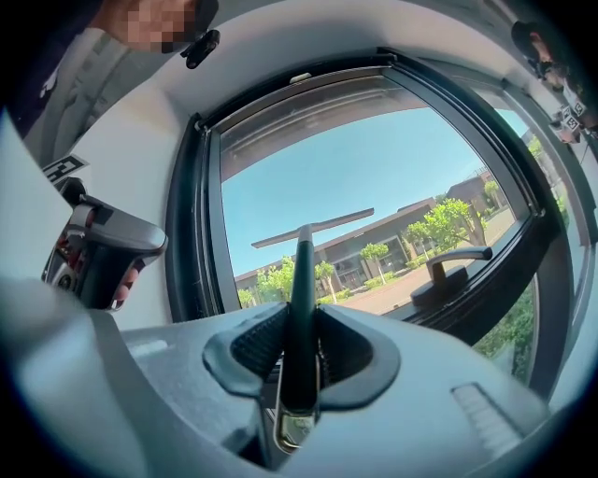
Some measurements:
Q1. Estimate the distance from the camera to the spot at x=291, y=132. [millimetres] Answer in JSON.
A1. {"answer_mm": 388}

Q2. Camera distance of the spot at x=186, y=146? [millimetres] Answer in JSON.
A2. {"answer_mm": 318}

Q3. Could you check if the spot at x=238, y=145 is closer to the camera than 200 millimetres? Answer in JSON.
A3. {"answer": false}

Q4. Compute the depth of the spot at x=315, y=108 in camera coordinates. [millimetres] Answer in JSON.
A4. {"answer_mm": 369}

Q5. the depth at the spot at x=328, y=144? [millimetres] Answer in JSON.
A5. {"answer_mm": 351}

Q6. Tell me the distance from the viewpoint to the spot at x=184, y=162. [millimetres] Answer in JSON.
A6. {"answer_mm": 303}

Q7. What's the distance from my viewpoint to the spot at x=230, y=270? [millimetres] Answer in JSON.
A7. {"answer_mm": 307}

